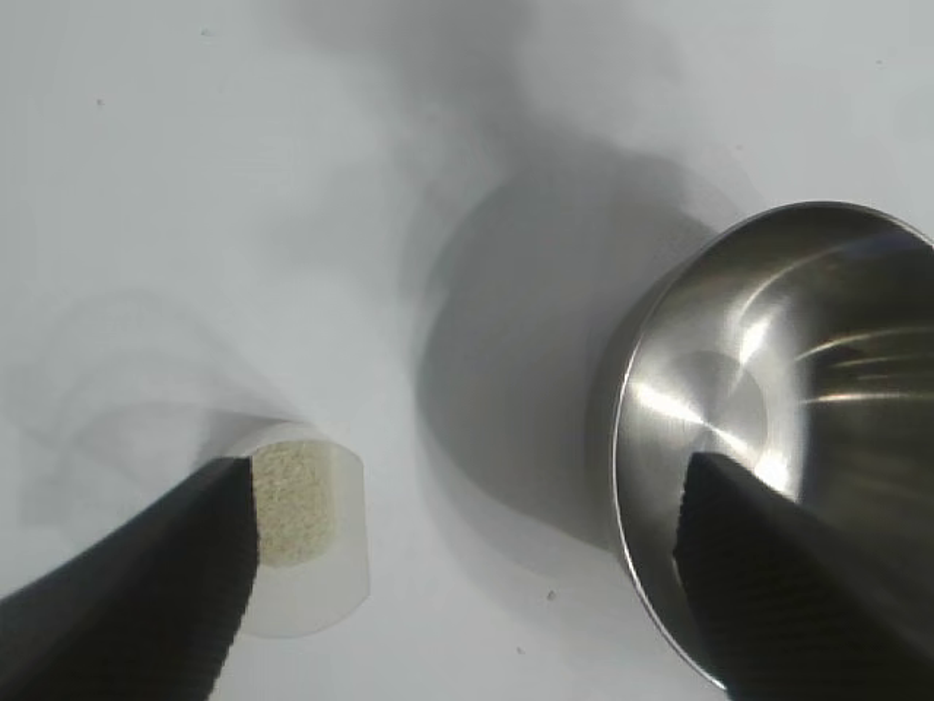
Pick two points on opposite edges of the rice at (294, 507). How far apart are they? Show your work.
True span ~ 5.4 cm
Edges: (289, 443), (299, 564)
Apparent span = sqrt((299 - 289)**2 + (564 - 443)**2) = 121 px
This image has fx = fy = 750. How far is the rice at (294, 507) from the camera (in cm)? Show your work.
Depth = focal length * true span / apparent span = 750 * 5.4 / 121 = 33.5 cm
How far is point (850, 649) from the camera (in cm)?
7.4
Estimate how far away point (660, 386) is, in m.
0.376
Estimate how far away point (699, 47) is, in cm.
39.4
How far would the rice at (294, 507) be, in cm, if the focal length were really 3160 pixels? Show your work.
Depth = focal length * true span / apparent span = 3160 * 5.4 / 121 = 141.0 cm
